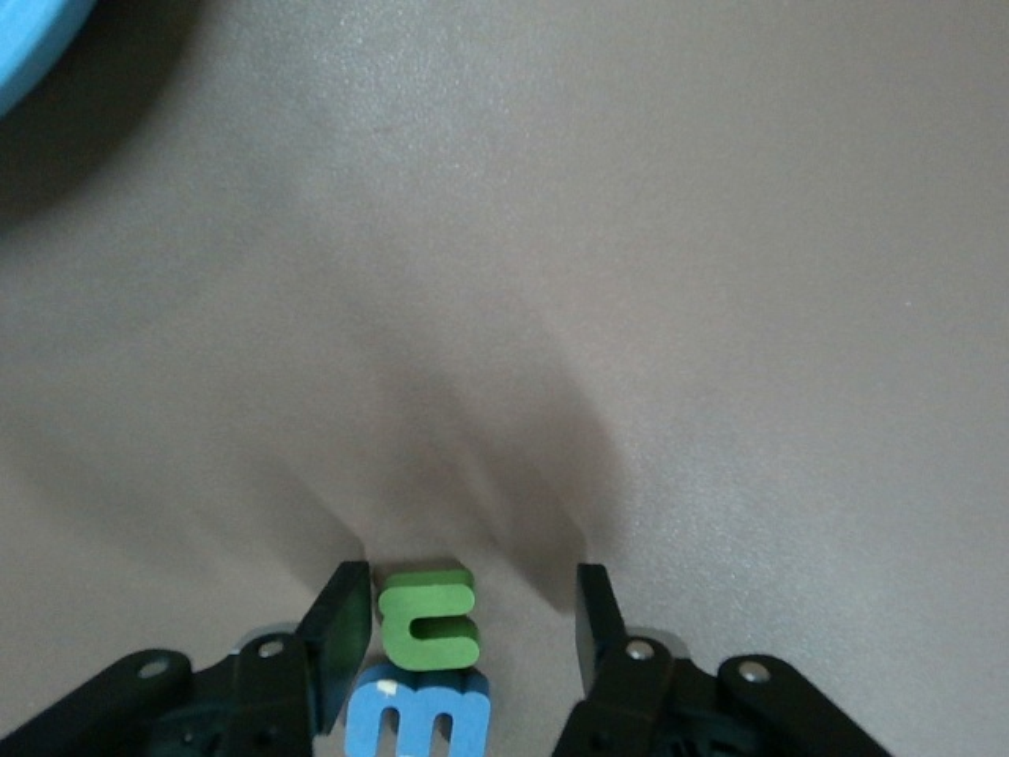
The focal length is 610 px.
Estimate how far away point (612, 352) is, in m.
0.151
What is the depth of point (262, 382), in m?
0.150
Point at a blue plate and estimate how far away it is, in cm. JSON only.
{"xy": [37, 27], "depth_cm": 11.1}
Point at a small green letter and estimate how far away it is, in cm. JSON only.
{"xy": [429, 634], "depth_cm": 15.7}
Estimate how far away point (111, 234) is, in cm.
14.4
